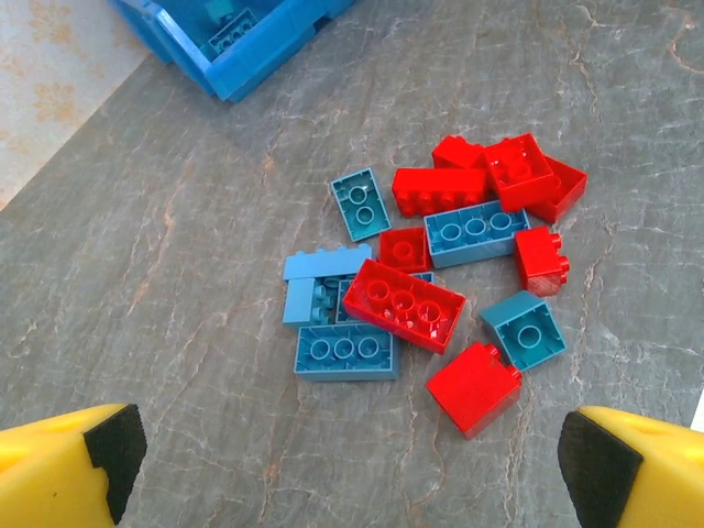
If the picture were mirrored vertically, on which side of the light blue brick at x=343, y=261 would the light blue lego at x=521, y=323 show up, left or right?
right
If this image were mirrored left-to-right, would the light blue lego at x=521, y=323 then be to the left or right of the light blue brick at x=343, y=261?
left
